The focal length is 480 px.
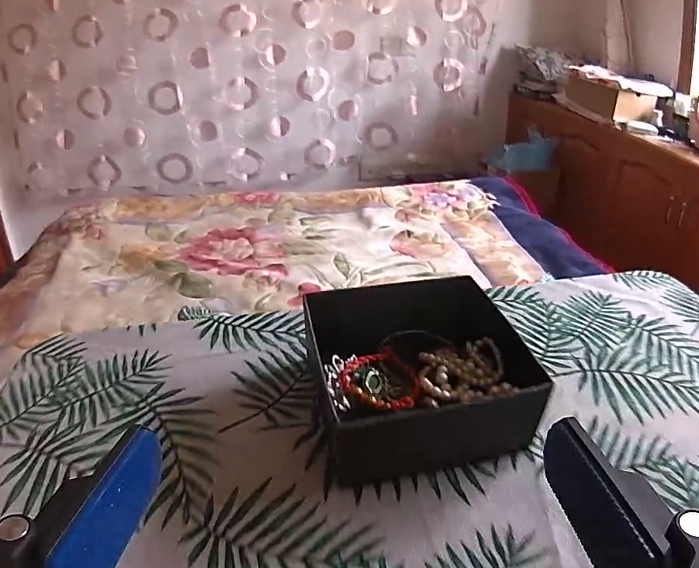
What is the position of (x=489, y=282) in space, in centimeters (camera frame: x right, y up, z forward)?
(30.4, 0.5, 100.4)

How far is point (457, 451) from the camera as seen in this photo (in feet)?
0.851

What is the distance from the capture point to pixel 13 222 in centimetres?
186.7

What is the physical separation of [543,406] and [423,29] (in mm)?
2044

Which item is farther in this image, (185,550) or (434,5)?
(434,5)

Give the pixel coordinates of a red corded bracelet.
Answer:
(382, 381)

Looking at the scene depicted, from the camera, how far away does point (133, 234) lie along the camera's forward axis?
119.1 cm

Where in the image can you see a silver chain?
(333, 375)

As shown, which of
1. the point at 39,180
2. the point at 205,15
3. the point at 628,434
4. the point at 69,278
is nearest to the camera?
the point at 628,434

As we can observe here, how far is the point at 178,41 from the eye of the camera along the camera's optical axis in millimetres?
1716

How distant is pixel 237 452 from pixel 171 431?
0.168 ft

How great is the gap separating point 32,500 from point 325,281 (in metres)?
0.814

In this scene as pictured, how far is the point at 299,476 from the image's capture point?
10.45 inches

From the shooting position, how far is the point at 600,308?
0.412 metres

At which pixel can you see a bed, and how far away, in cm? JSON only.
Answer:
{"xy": [278, 245], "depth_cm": 117.2}

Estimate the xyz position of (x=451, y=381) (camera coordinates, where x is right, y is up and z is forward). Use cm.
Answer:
(6.7, -6.3, 30.2)

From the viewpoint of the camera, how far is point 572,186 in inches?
70.69

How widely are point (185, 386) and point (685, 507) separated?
0.356 metres

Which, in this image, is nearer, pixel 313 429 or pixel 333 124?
pixel 313 429

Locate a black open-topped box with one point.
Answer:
[427, 377]

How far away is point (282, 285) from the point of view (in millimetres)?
998
